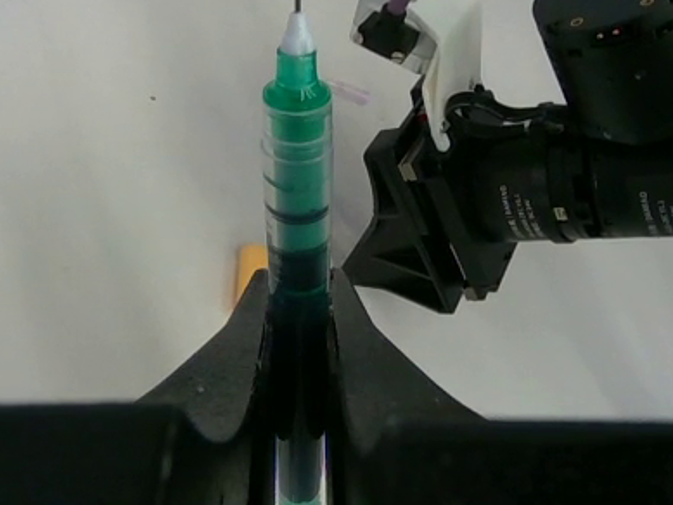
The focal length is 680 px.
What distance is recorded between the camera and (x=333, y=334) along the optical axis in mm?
105

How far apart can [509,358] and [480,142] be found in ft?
0.643

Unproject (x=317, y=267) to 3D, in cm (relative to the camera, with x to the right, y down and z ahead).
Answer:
(-0.3, 0.2, 10.4)

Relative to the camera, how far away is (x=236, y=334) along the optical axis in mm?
105

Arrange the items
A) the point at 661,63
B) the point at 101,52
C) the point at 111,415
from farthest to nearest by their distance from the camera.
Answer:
the point at 101,52
the point at 661,63
the point at 111,415

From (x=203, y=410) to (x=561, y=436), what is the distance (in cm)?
4.8

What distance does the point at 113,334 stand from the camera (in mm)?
327

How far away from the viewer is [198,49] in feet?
1.387

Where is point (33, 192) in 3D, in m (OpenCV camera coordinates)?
(-0.152, -0.030, 0.332)

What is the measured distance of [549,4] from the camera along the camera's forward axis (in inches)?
9.36

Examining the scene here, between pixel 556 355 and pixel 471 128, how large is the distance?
0.238m

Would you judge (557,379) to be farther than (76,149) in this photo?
Yes

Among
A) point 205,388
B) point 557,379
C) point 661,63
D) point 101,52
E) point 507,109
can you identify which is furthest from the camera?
point 557,379

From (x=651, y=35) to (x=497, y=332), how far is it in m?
0.274

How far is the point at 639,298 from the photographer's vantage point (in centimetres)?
56.1

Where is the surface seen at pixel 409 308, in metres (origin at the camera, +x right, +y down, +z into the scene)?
(0.045, 0.034, 0.430)

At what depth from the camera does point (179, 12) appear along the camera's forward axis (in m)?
0.426

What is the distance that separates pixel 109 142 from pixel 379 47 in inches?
6.48

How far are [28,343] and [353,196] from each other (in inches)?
8.58

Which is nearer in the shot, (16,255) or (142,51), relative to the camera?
(16,255)

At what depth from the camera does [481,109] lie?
0.304 metres

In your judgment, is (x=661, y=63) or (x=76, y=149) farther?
(x=76, y=149)

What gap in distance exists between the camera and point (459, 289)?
1.142 ft
